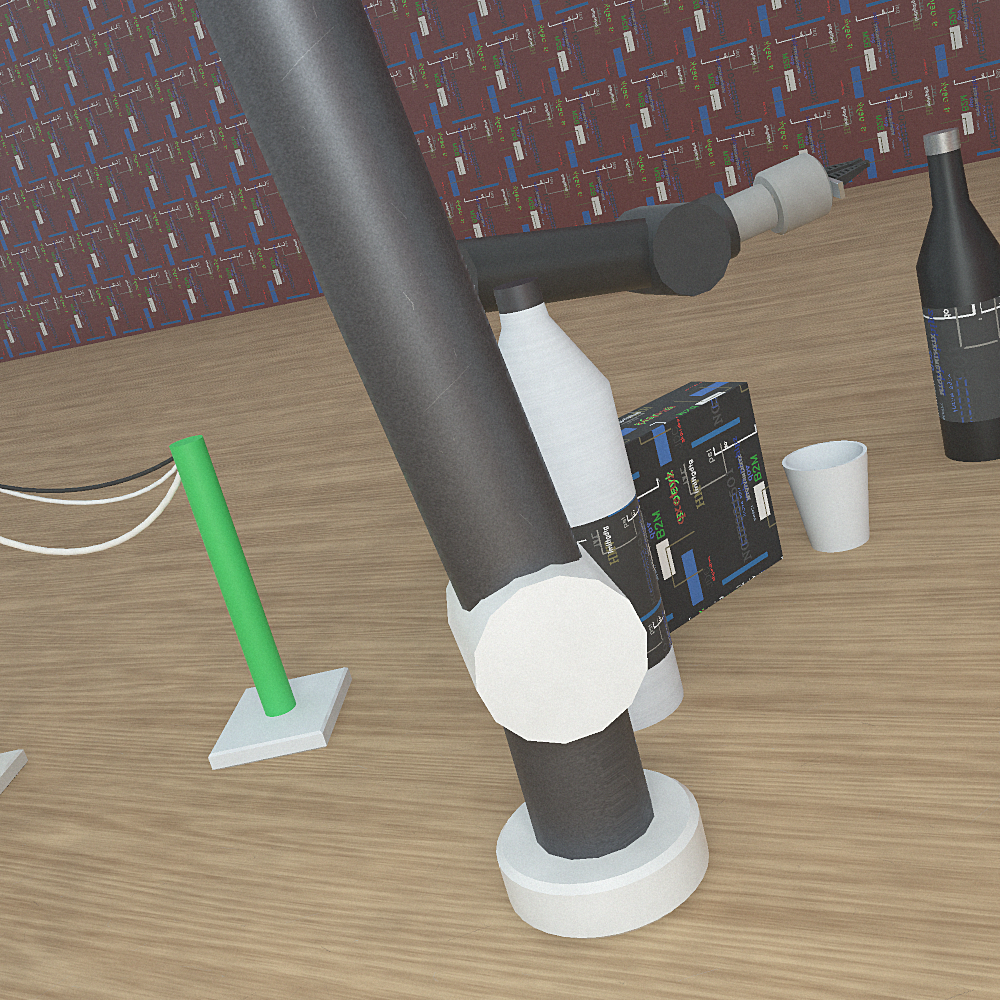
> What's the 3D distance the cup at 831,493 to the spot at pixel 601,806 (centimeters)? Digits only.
45.4
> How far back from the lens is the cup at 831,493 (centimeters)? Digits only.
99.0
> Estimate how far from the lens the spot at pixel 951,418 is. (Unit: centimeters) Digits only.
112.6
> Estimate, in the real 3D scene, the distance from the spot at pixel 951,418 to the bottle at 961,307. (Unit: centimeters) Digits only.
10.9
